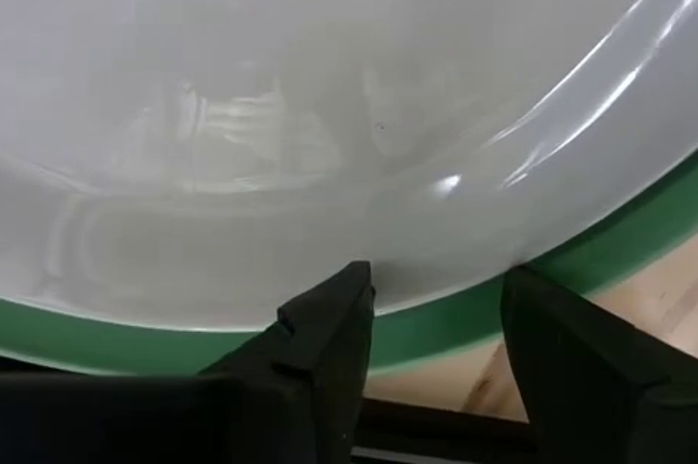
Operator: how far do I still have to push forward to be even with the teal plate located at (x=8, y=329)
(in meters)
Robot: 0.009 m.
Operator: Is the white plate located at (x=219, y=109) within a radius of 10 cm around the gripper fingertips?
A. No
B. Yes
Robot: B. Yes
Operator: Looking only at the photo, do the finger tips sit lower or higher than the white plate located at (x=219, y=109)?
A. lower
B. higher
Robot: A. lower
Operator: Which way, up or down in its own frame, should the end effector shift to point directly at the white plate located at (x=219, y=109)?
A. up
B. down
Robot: A. up
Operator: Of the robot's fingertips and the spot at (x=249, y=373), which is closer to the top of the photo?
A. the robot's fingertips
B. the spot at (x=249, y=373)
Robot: A. the robot's fingertips
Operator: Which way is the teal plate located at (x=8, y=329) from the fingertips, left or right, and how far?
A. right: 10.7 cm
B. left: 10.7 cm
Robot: B. left: 10.7 cm
